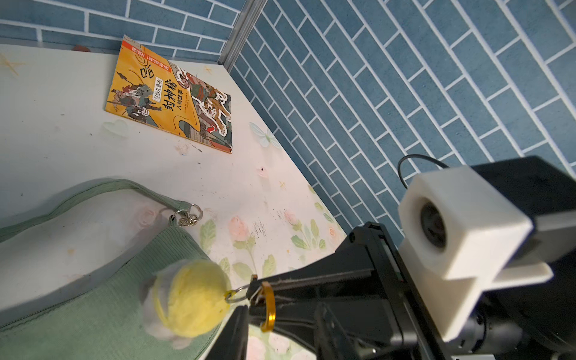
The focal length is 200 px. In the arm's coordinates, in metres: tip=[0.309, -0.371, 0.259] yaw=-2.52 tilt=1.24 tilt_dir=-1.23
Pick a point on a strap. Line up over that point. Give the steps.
Strap: pixel (121, 184)
Spot straight below the gripper: (155, 342)
Error right in the image: about -0.109 m
Error up in the image: about 0.173 m
Image right, in the arm's axes = (cos(yaw), sin(yaw)) = (cos(-2.52), sin(-2.52)) = (-0.813, -0.582)
Image up, in the arm's axes = (-sin(yaw), cos(yaw)) = (0.582, -0.813)
Move = error right * image right + error up * image up = -0.109 * (-0.813, -0.582) + 0.173 * (0.582, -0.813) = (0.189, -0.077) m
Target = tip + move = (0.309, -0.371) + (0.189, -0.077) = (0.498, -0.448) m
Distance to move = sqrt(0.189^2 + (-0.077)^2) = 0.204 m
Lined up before the move (within 0.02 m)? 0.204 >= 0.02, so no
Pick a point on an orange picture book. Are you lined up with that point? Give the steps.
Orange picture book: pixel (157, 95)
Spot straight below the gripper: (155, 342)
Error right in the image: about -0.132 m
Error up in the image: about 0.364 m
Image right, in the arm's axes = (cos(yaw), sin(yaw)) = (cos(-2.52), sin(-2.52)) = (-0.813, -0.582)
Image up, in the arm's axes = (-sin(yaw), cos(yaw)) = (0.582, -0.813)
Move = error right * image right + error up * image up = -0.132 * (-0.813, -0.582) + 0.364 * (0.582, -0.813) = (0.319, -0.219) m
Target = tip + move = (0.309, -0.371) + (0.319, -0.219) = (0.628, -0.590) m
Distance to move = sqrt(0.319^2 + (-0.219)^2) = 0.387 m
Lined up (within 0.02 m)? 0.387 >= 0.02, so no
